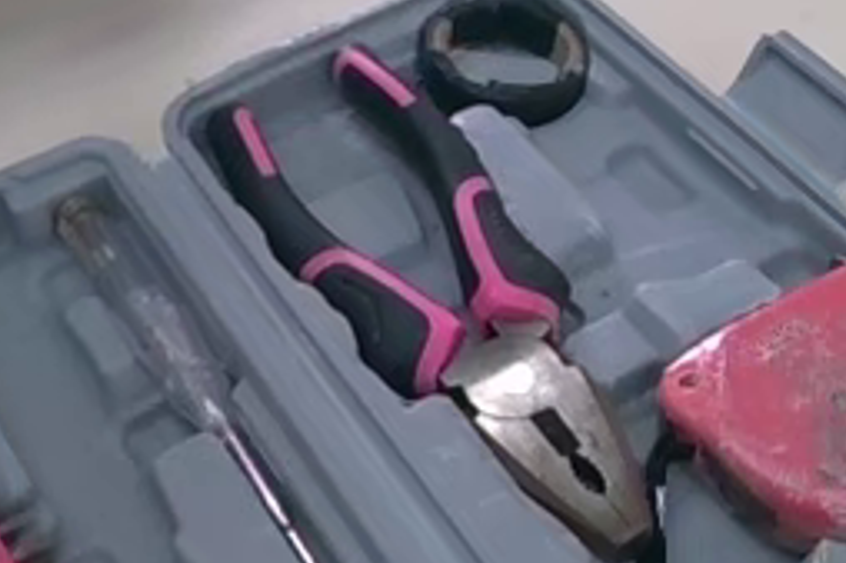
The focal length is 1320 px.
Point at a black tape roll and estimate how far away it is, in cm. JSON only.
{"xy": [504, 51], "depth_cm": 35.8}
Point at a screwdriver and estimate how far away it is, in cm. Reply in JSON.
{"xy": [194, 378], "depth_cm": 29.3}
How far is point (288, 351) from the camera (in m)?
0.291
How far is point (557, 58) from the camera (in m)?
0.353
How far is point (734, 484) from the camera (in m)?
0.264
